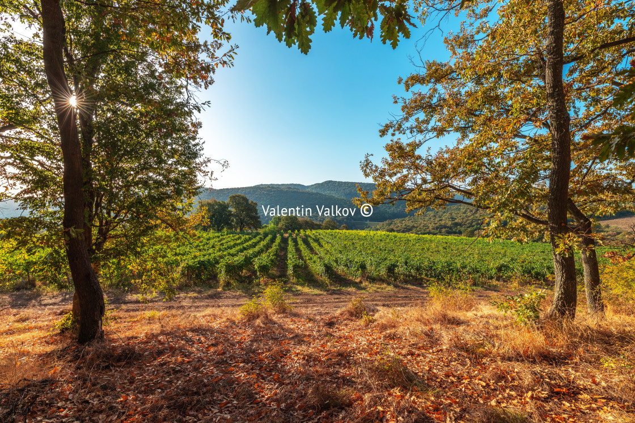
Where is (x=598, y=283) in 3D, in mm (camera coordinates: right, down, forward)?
(7544, 1937, 5750)

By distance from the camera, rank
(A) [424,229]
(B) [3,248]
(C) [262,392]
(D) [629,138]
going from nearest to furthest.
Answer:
(D) [629,138] → (C) [262,392] → (B) [3,248] → (A) [424,229]

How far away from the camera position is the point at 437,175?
19.9 feet

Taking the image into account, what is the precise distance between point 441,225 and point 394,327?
82587mm

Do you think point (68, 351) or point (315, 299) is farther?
point (315, 299)

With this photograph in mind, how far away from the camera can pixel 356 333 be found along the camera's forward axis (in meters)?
6.14

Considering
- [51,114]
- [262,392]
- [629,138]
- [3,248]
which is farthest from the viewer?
[51,114]

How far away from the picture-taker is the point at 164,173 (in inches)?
240

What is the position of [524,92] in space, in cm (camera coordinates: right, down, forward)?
(473, -272, 491)

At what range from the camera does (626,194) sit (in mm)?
5117

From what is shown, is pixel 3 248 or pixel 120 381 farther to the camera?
pixel 3 248

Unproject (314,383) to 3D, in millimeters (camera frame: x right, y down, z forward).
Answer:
(-43, 2881, 3592)

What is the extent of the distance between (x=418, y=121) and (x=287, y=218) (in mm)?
69018

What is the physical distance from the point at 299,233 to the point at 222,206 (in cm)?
2042

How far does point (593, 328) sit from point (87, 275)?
10826mm

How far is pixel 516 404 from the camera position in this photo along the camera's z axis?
2.92 metres

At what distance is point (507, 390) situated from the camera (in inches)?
126

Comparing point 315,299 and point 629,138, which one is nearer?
point 629,138

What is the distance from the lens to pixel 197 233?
7094 millimetres

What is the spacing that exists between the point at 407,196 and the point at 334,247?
2016 cm

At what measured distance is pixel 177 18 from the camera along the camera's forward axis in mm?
4355

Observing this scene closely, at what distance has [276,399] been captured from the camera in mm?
3330

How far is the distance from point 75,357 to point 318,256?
61.2ft
